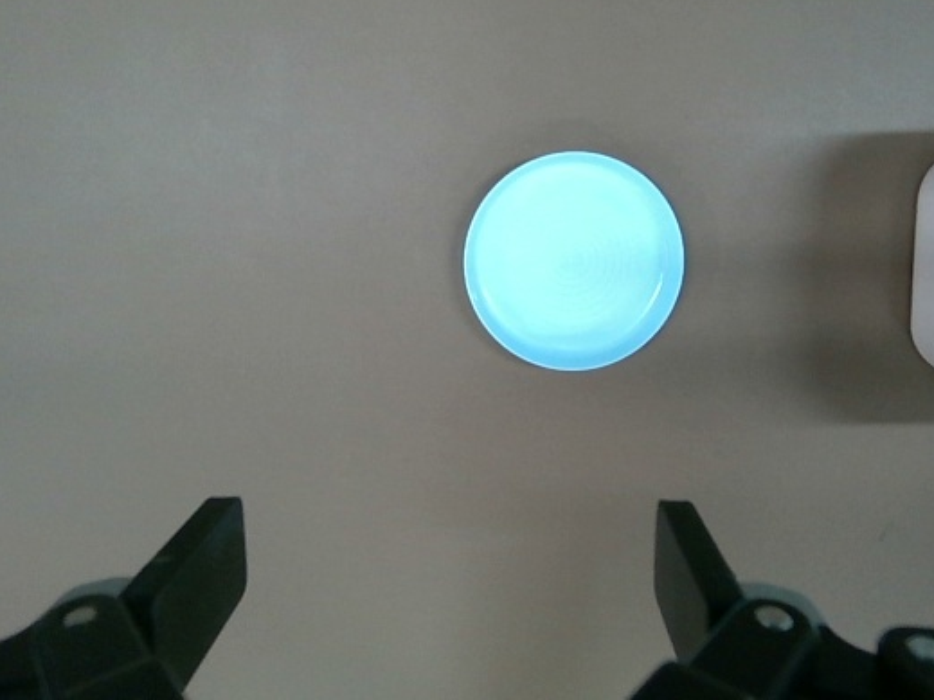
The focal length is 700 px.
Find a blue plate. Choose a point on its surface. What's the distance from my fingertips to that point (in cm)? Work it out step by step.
Where the fingertips would meet: pixel (449, 539), depth ≈ 16.4 cm
Blue plate: pixel (573, 251), depth ≈ 60.5 cm
Forward = object depth - fingertip depth = 60.5 - 16.4 = 44.1 cm
Right of the fingertips ≈ 7.9 cm
Down from the fingertips ≈ -8.4 cm
Straight-line distance = √(forward² + right² + down²) = √(44.1² + 7.9² + (-8.4)²) = 45.6 cm
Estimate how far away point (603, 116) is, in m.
0.596
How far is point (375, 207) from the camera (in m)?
0.604
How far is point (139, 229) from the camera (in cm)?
60.4
